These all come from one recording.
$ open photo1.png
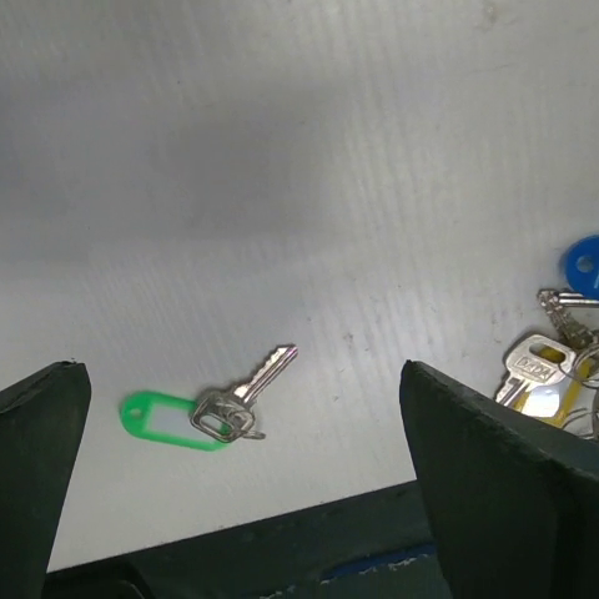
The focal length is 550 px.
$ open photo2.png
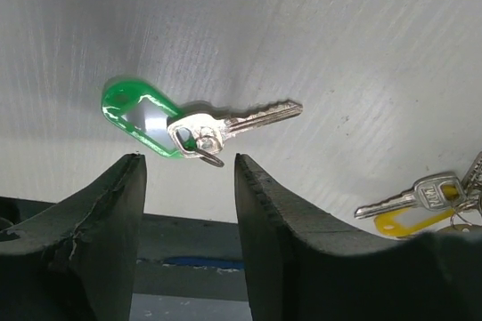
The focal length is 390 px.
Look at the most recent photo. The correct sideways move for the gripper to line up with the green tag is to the left.
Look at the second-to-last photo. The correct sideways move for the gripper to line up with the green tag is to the left.
